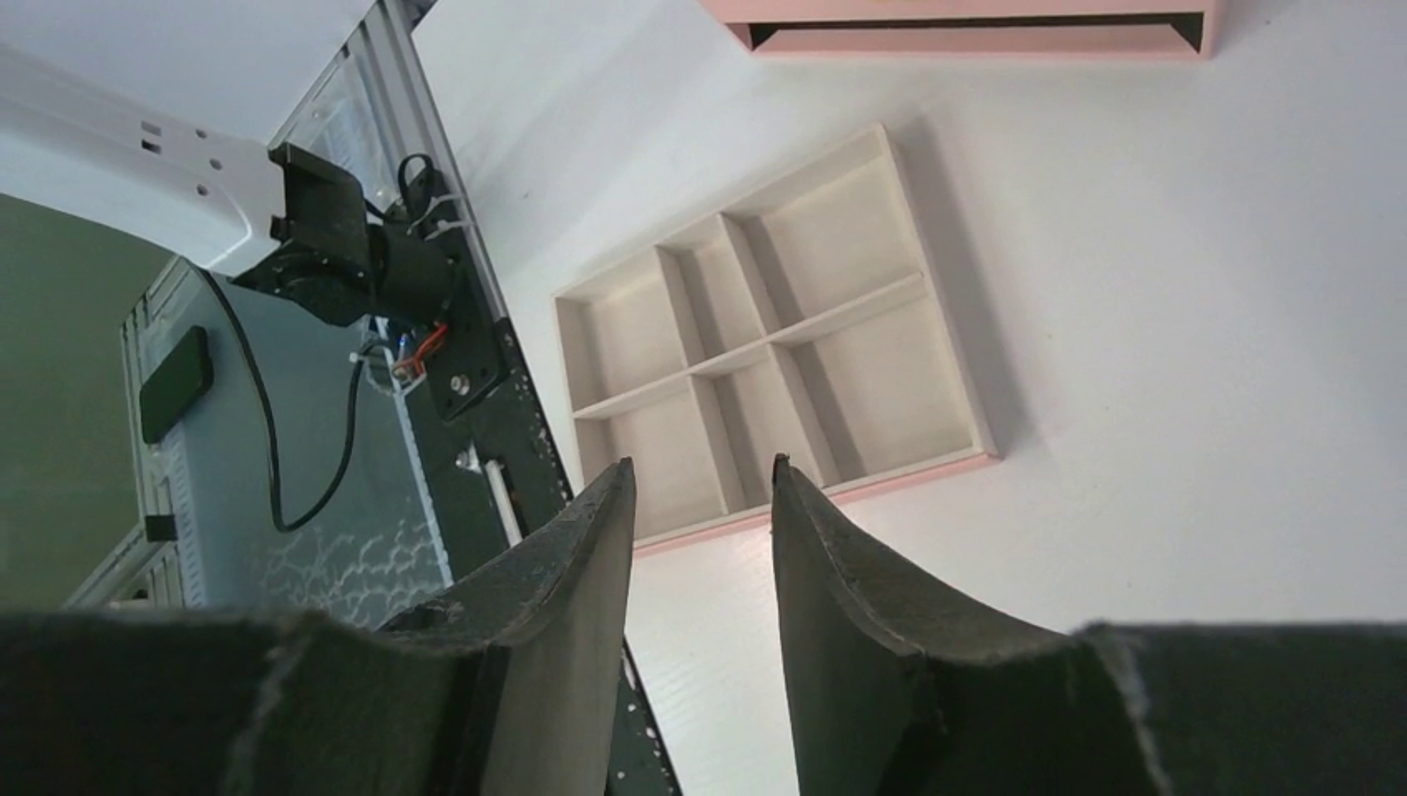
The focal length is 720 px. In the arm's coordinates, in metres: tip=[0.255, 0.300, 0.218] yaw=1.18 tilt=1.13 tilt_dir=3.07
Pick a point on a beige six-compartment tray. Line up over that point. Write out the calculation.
Beige six-compartment tray: pixel (759, 340)
Going straight down, the gripper lands at: (963, 487)
Gap right in the picture ≈ -0.088 m
Gap up in the picture ≈ 0.073 m
Picture right, in the arm's axes = (cos(yaw), sin(yaw)) = (cos(1.18), sin(1.18)) = (0.381, 0.925)
Picture up, in the arm's axes = (-sin(yaw), cos(yaw)) = (-0.925, 0.381)
Move = gap right × picture right + gap up × picture up = -0.088 × (0.381, 0.925) + 0.073 × (-0.925, 0.381) = (-0.101, -0.054) m
Target = tip + move = (0.255, 0.300) + (-0.101, -0.054) = (0.154, 0.246) m
Distance to move = √((-0.101)² + (-0.054)²) = 0.115 m
Lined up before the move (within 0.02 m)? 0.115 ≥ 0.02, so no
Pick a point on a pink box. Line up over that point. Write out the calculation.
Pink box: pixel (1160, 33)
Going straight down, the gripper lands at: (963, 487)
Gap right in the picture ≈ 0.091 m
Gap up in the picture ≈ 0.187 m
Picture right, in the arm's axes = (cos(yaw), sin(yaw)) = (cos(1.18), sin(1.18)) = (0.381, 0.925)
Picture up, in the arm's axes = (-sin(yaw), cos(yaw)) = (-0.925, 0.381)
Move = gap right × picture right + gap up × picture up = 0.091 × (0.381, 0.925) + 0.187 × (-0.925, 0.381) = (-0.138, 0.155) m
Target = tip + move = (0.255, 0.300) + (-0.138, 0.155) = (0.117, 0.455) m
Distance to move = √((-0.138)² + 0.155²) = 0.208 m
Lined up before the move (within 0.02 m)? 0.208 ≥ 0.02, so no
